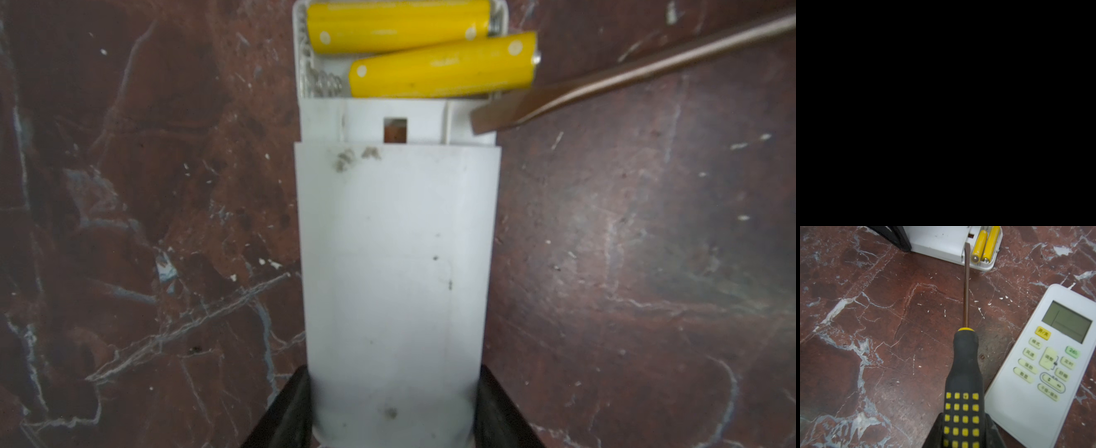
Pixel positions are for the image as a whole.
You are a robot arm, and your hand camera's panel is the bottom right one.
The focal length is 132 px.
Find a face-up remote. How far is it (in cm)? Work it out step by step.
Pixel: (1043, 372)
Edges: (1012, 436), (1077, 293)
Size in the image = √((1077 − 1012)² + (436 − 293)²) = 157 px
Actual size ≈ 13.2 cm
Distance from the camera = focal length × actual size ÷ size in the image = 132 × 13.2 ÷ 157 = 11.1 cm
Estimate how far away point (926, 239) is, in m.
0.148
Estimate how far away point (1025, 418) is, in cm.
9.6
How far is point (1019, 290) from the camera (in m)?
0.146
